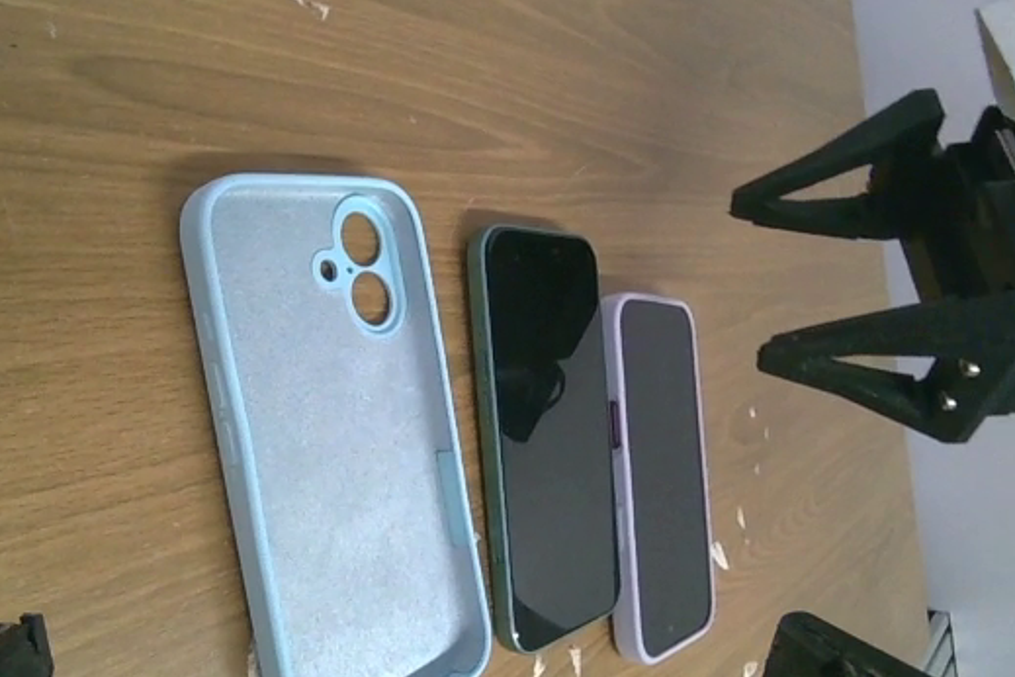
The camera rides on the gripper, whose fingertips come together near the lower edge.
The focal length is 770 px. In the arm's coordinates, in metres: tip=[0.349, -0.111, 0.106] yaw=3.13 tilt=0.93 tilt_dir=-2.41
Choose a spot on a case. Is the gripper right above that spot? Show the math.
Case: at (331, 404)
Where the gripper would land: (87, 599)
Offset right in the image ≈ 0.063 m
Offset up in the image ≈ 0.046 m
Image right, in the arm's axes = (cos(yaw), sin(yaw)) = (cos(3.13), sin(3.13)) = (-1.000, 0.012)
Image up, in the arm's axes = (-sin(yaw), cos(yaw)) = (-0.012, -1.000)
Move = offset right × image right + offset up × image up = 0.063 × (-1.000, 0.012) + 0.046 × (-0.012, -1.000) = (-0.064, -0.045) m
New position = tip + move = (0.349, -0.111) + (-0.064, -0.045) = (0.285, -0.156) m
Distance to move = √((-0.064)² + (-0.045)²) = 0.078 m
Lined up (within 0.02 m)? 0.078 ≥ 0.02, so no
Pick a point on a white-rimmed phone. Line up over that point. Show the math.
White-rimmed phone: at (665, 607)
Where the gripper would land: (87, 599)
Offset right in the image ≈ 0.237 m
Offset up in the image ≈ -0.027 m
Image right, in the arm's axes = (cos(yaw), sin(yaw)) = (cos(3.13), sin(3.13)) = (-1.000, 0.012)
Image up, in the arm's axes = (-sin(yaw), cos(yaw)) = (-0.012, -1.000)
Move = offset right × image right + offset up × image up = 0.237 × (-1.000, 0.012) + (-0.027) × (-0.012, -1.000) = (-0.237, 0.030) m
New position = tip + move = (0.349, -0.111) + (-0.237, 0.030) = (0.112, -0.081) m
Distance to move = √((-0.237)² + 0.030²) = 0.239 m
Lined up before moving (within 0.02 m)? 0.239 ≥ 0.02, so no
